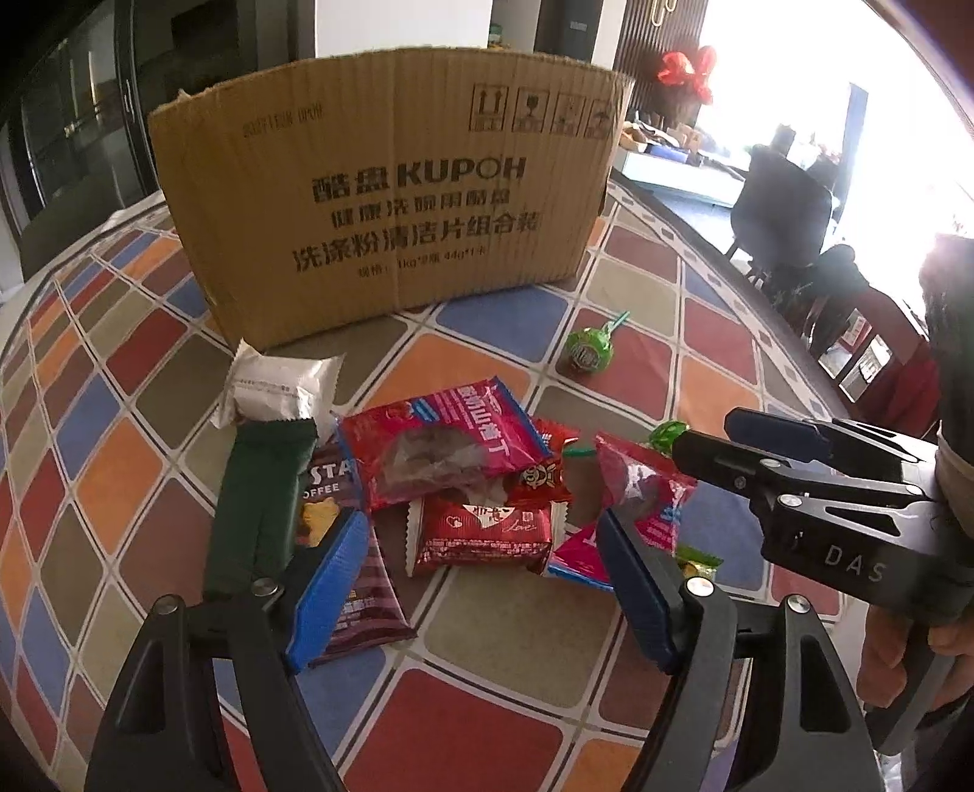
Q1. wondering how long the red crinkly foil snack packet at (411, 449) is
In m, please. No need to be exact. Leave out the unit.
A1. 0.08

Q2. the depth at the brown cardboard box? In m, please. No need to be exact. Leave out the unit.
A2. 0.13

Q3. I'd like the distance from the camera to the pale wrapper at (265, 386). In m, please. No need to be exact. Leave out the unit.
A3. 0.15

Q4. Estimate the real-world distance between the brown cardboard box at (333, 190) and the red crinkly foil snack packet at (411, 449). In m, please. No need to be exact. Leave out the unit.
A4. 0.12

